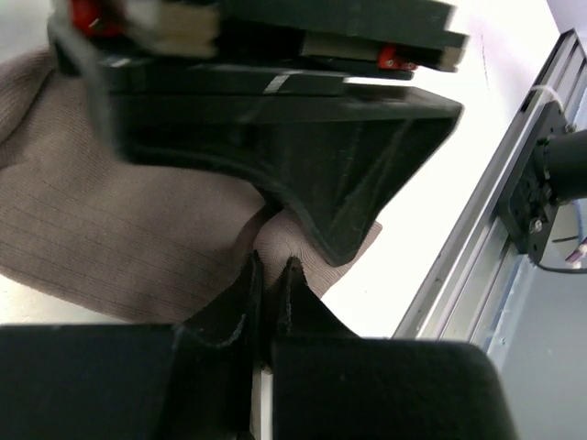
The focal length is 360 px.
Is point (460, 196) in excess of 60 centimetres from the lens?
Nope.
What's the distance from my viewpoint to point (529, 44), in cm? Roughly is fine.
It's about 41 centimetres away.
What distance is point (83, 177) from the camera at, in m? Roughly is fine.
It's roughly 0.13 metres from the lens.
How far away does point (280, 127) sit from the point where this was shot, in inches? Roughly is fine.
Estimated at 4 inches.
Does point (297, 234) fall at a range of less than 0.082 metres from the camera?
Nope.
